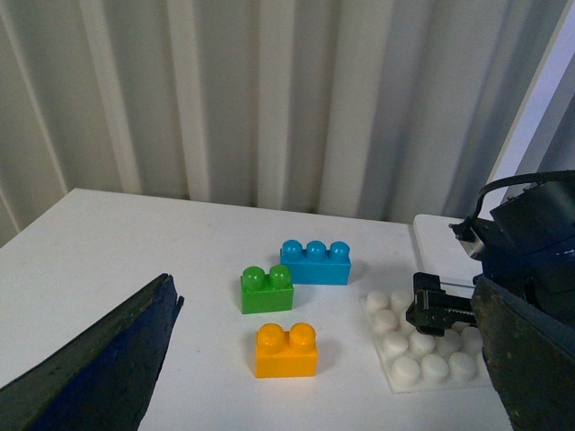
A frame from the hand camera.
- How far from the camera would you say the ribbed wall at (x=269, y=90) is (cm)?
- 60 centimeters from the camera.
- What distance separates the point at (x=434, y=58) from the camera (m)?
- I'd estimate 0.56 meters.
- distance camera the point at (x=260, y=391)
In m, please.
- The point at (x=260, y=391) sits about 0.37 meters away.
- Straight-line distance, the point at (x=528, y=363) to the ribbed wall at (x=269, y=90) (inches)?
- I get 23 inches.
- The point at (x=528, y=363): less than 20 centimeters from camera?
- yes
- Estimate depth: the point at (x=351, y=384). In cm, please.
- Close to 38 centimeters.
